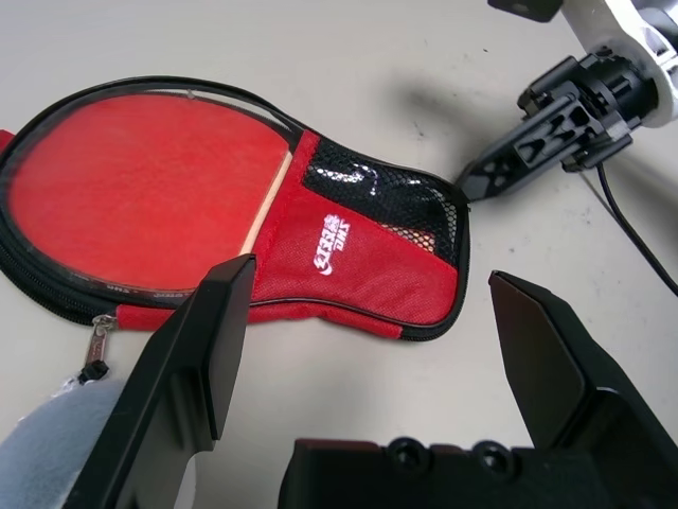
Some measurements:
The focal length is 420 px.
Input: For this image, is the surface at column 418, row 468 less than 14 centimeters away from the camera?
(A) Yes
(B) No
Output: A
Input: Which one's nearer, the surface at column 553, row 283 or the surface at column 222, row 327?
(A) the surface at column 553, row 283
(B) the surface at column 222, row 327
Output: B
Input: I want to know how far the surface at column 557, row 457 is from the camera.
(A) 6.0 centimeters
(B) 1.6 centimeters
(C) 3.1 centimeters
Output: A
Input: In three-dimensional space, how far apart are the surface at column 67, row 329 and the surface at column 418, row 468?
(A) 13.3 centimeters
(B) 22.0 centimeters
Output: B
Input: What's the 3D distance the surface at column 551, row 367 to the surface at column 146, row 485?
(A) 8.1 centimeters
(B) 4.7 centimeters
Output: A
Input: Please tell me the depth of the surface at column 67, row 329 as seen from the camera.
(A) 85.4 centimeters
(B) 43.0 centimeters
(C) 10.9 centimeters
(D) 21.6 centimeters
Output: D
